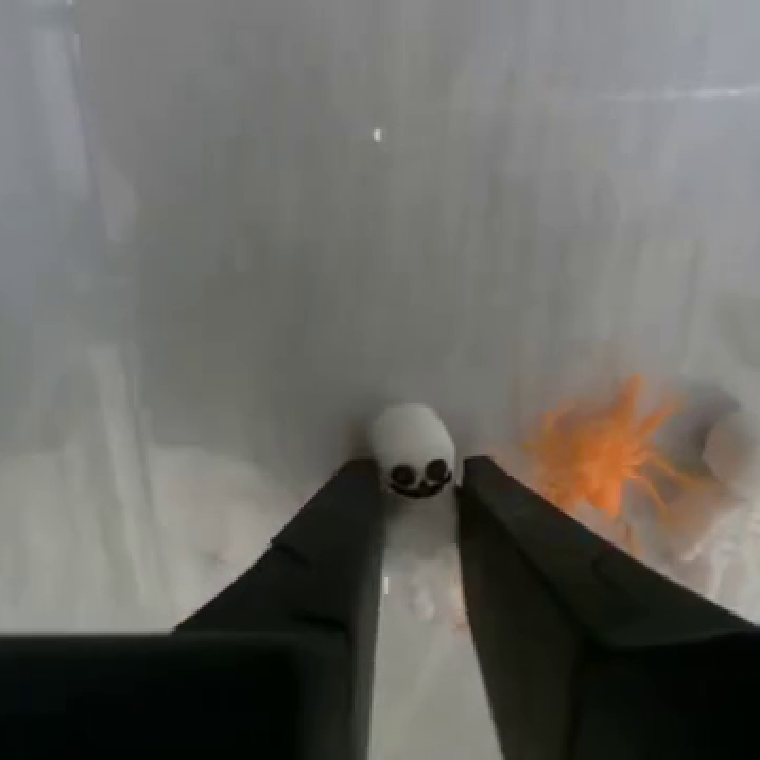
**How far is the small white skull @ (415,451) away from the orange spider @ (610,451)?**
roughly 3.6 cm

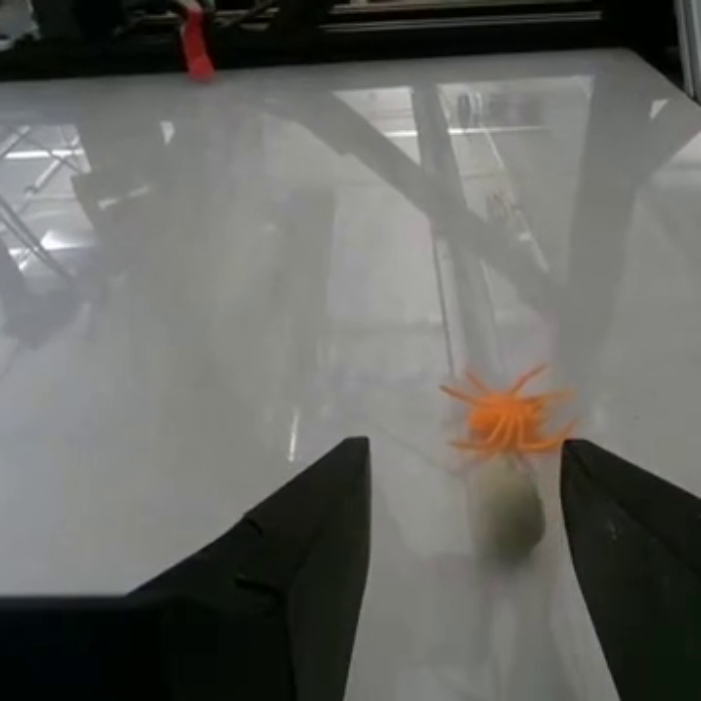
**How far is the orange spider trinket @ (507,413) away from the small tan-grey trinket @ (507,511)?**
roughly 3.0 cm

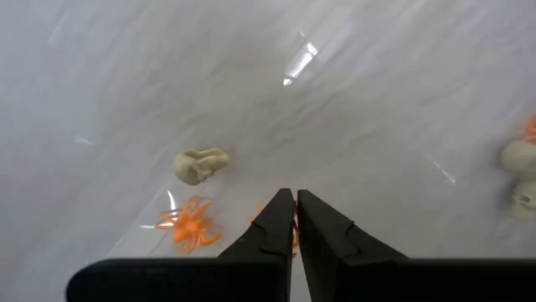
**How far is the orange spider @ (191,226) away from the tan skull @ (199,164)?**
roughly 3.8 cm

